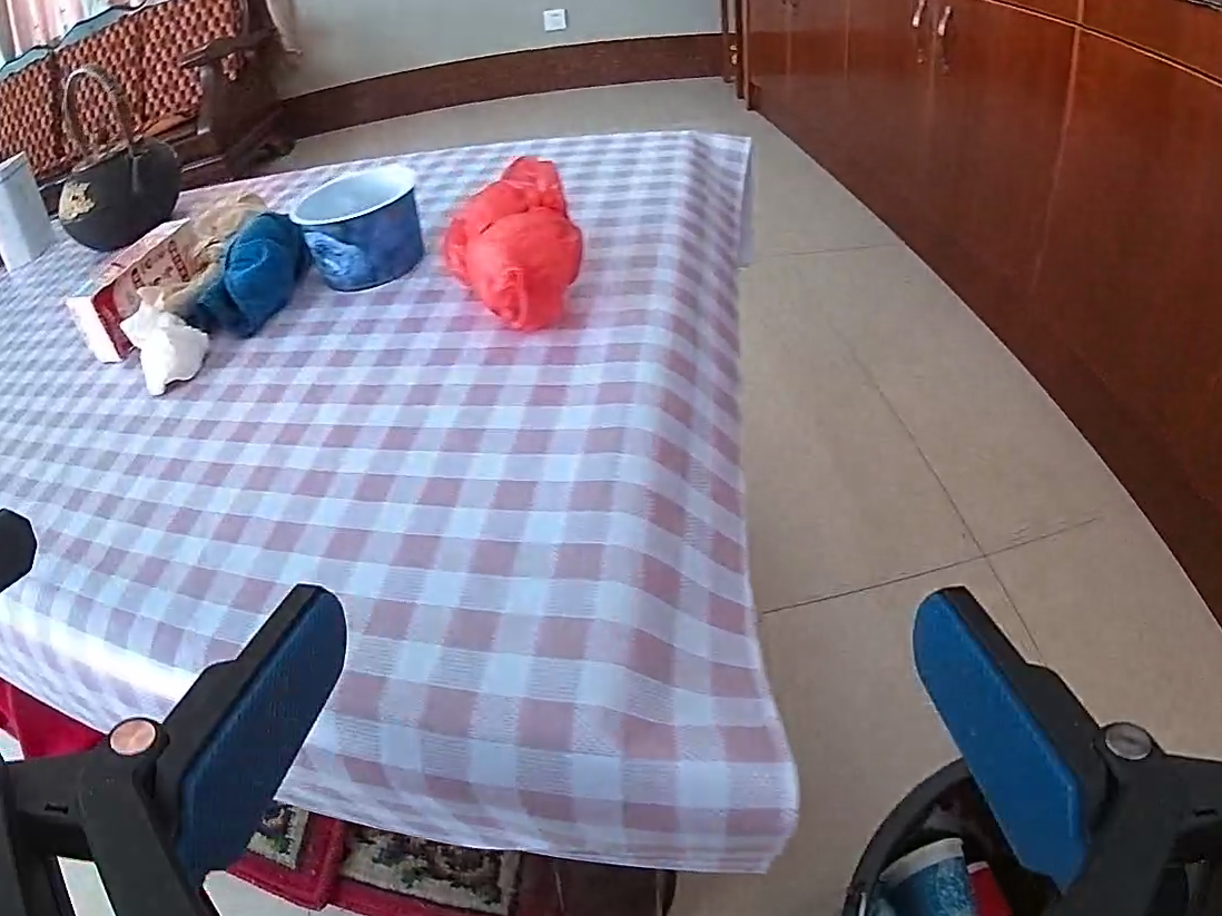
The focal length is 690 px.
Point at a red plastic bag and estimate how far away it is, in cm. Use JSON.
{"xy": [515, 250], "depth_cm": 30.8}
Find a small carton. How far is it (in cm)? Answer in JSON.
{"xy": [115, 301], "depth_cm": 35.4}
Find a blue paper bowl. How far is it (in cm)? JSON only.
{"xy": [360, 228], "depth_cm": 35.7}
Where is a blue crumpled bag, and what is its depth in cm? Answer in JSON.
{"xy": [254, 273], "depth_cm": 35.6}
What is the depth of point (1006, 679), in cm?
7.8
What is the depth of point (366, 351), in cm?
33.3
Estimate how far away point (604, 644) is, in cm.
19.2
